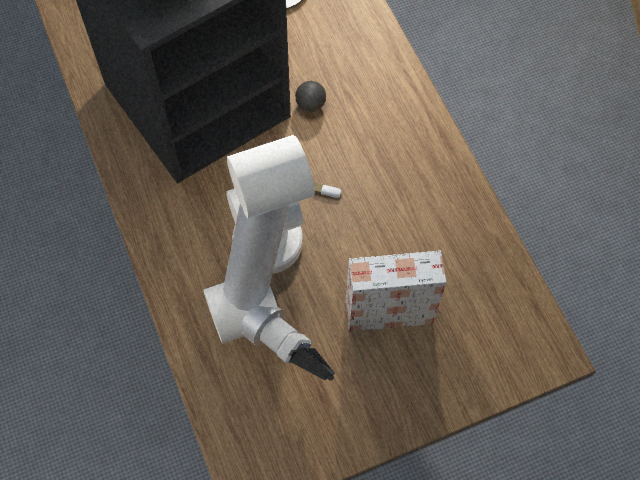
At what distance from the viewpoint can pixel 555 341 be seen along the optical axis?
6.080 feet

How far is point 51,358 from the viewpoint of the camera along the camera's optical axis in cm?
268.4

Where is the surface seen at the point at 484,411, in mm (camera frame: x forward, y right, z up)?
(1793, 308, -322)

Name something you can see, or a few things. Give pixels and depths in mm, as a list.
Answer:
- ball (310, 96): 2019 mm

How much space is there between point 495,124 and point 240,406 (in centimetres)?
156.7

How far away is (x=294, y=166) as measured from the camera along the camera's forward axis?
1.528 m

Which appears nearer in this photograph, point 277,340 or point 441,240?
point 277,340

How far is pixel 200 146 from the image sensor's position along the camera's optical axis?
6.621 feet

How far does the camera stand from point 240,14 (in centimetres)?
179.7

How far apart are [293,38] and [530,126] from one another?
1.129m

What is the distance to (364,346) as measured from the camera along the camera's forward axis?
1847mm

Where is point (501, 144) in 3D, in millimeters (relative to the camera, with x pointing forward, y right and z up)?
(2990, 567, 298)

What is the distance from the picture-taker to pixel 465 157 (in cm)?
202.8

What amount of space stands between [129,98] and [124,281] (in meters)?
0.964

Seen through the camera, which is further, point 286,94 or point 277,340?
point 286,94

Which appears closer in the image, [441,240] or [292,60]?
[441,240]

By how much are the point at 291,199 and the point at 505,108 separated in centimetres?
166.1

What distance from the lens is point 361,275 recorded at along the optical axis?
1682 mm
